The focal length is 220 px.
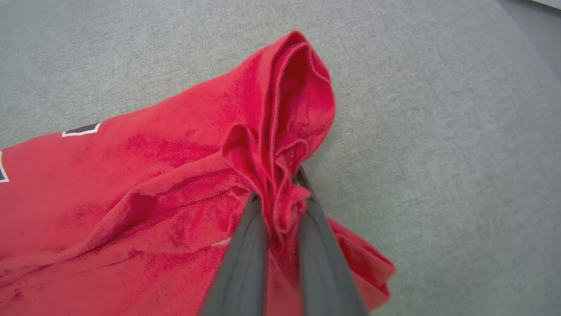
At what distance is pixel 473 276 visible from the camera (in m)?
0.11

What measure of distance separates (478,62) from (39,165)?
0.32 metres

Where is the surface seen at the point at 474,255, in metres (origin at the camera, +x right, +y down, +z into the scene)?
(0.107, 0.055, 0.114)

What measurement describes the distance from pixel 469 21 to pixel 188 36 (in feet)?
0.71

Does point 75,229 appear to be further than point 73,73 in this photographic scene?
No

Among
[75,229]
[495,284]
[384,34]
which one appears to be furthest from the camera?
[384,34]

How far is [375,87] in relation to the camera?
14.4 centimetres

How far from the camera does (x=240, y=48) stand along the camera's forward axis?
16.3cm

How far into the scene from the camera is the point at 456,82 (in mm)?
140

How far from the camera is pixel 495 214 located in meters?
0.12

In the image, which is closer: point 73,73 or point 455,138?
point 455,138

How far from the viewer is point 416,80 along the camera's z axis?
0.14 metres

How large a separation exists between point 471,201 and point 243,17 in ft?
0.67

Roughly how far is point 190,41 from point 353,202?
0.555ft

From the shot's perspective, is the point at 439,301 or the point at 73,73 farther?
the point at 73,73

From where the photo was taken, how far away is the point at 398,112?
0.14 meters

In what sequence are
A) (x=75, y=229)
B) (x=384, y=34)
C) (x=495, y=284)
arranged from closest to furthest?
(x=495, y=284), (x=75, y=229), (x=384, y=34)

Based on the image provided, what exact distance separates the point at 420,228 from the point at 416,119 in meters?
0.07

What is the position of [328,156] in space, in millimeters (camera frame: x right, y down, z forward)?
(31, 0, 135)

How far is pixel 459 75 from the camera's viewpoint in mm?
141

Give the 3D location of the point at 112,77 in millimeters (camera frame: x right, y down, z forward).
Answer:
(-132, -61, 166)

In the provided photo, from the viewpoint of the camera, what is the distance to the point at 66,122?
15.8cm

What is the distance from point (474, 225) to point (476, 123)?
2.48 inches
